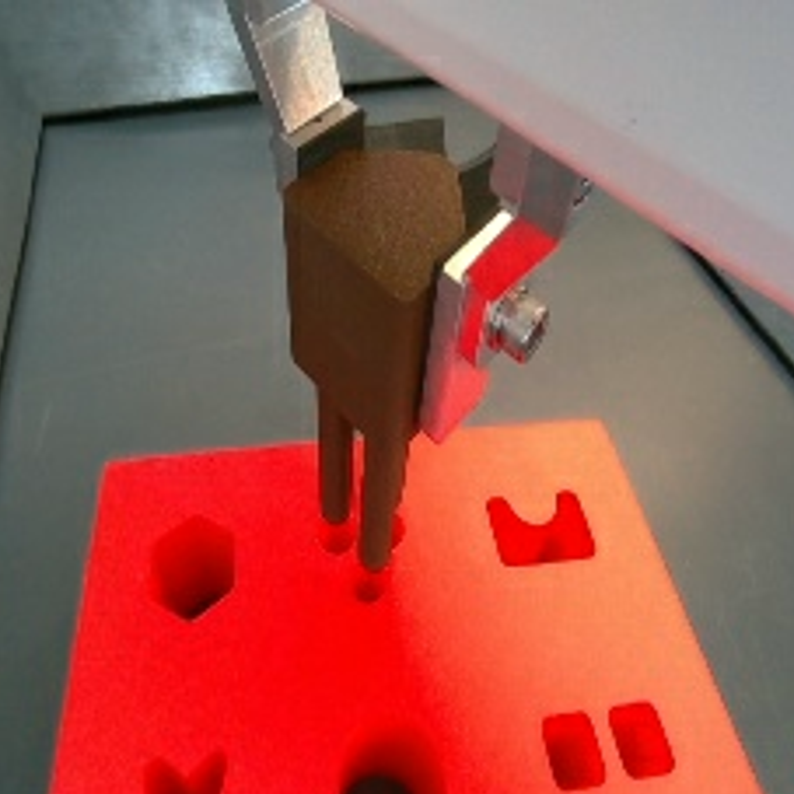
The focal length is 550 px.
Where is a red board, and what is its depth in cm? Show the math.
Position in the image: (550, 711)
Endpoints: (75, 659), (701, 659)
Span in pixels = 701 − 75 = 626 px
Physical span ≈ 22.8 cm
Distance from the camera = focal length × physical span ÷ span in pixels = 550 × 22.8 ÷ 626 = 20.0 cm
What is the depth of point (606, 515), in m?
0.233
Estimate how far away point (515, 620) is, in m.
0.207
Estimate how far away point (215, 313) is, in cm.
36.6
